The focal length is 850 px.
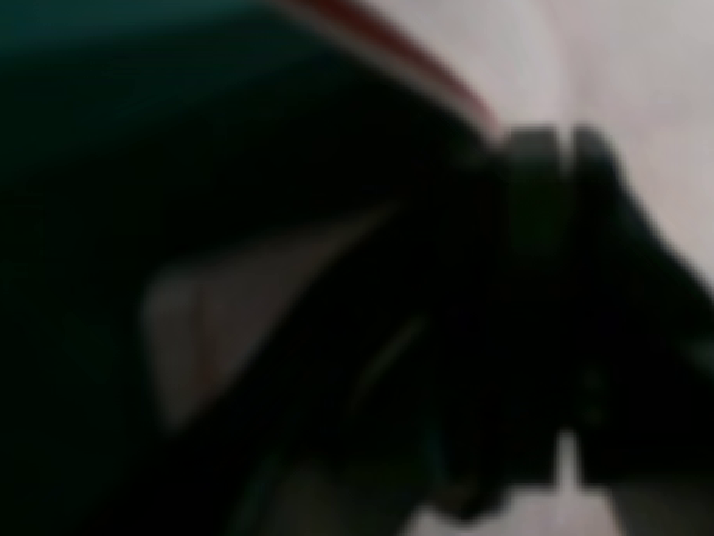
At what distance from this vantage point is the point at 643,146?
254 mm

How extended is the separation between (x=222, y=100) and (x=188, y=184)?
18mm

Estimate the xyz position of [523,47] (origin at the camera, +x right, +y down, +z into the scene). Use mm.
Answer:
(45, -59, 220)

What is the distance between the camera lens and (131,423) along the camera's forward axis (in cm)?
17.2

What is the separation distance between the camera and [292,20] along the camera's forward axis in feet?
0.606

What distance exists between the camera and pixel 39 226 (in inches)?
6.29

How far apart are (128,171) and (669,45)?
0.579 ft

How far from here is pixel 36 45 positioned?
0.516 ft

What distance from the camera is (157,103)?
6.69 inches

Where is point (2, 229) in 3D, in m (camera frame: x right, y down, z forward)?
(-0.058, -0.007, 0.157)

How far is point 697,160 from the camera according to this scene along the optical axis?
0.273 meters

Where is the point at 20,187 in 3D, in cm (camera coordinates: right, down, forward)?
(-5.5, -1.4, 15.8)

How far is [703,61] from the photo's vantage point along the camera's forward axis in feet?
0.885

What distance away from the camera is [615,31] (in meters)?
0.243
